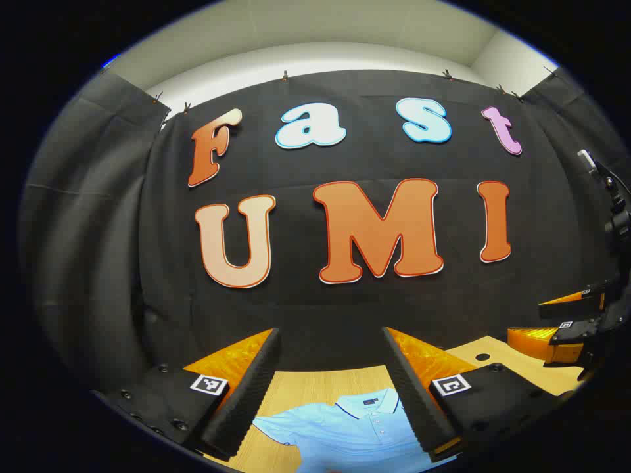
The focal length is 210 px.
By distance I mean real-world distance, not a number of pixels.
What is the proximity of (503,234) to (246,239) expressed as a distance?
872 mm

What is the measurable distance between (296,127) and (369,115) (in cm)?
26.7

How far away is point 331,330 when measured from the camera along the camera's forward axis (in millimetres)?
586

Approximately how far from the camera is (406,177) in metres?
0.588

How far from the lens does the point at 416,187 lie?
0.565m

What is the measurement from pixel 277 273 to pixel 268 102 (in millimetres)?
768

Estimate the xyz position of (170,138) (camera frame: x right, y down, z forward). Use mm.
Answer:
(-752, -568, 768)

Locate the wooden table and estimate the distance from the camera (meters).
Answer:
(304, 388), 0.485 meters

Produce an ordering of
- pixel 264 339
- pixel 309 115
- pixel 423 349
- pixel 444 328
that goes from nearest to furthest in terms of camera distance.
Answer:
pixel 423 349
pixel 264 339
pixel 444 328
pixel 309 115

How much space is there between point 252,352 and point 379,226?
0.521m

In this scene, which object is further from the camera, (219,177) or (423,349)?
(219,177)

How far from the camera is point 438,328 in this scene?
55.5 cm

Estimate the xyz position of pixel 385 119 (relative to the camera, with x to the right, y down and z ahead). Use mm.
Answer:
(243, -481, 618)

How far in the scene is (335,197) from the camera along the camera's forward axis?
58.8 cm

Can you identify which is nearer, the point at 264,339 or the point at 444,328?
the point at 264,339

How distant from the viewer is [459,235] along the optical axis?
0.536 meters

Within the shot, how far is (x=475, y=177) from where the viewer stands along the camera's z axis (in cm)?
56.4

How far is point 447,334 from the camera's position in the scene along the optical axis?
55.2cm

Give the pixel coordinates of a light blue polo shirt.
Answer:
(347, 431)
